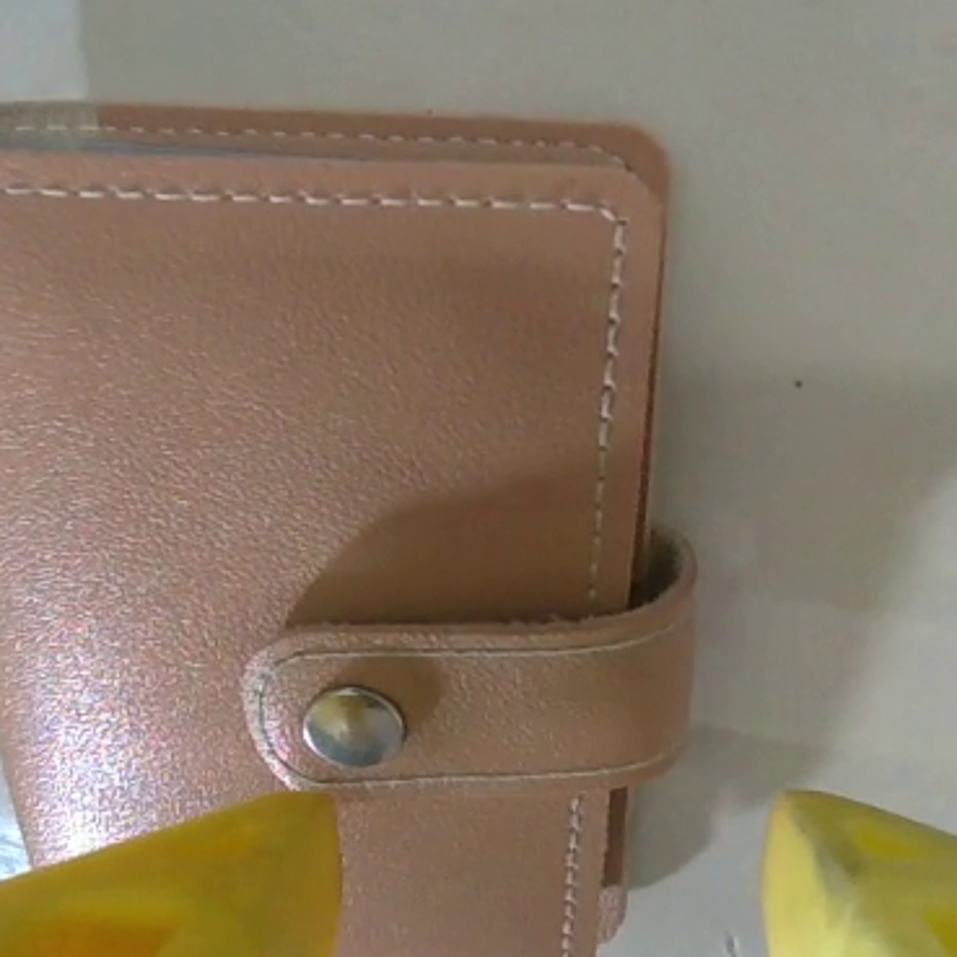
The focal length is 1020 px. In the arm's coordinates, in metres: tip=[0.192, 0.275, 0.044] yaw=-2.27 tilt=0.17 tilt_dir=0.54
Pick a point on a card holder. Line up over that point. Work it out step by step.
Card holder: pixel (281, 390)
Going straight down, the gripper lands at: (568, 782)
Error right in the image ≈ -0.025 m
Error up in the image ≈ 0.040 m
Image right, in the arm's axes = (cos(yaw), sin(yaw)) = (cos(-2.27), sin(-2.27)) = (-0.644, -0.765)
Image up, in the arm's axes = (-sin(yaw), cos(yaw)) = (0.765, -0.644)
Move = error right × image right + error up × image up = -0.025 × (-0.644, -0.765) + 0.040 × (0.765, -0.644) = (0.047, -0.007) m
Target = tip + move = (0.192, 0.275) + (0.047, -0.007) = (0.239, 0.268) m
Length of the move = √(0.047² + (-0.007)²) = 0.048 m
Lined up before the move (within 0.02 m)? 0.048 ≥ 0.02, so no
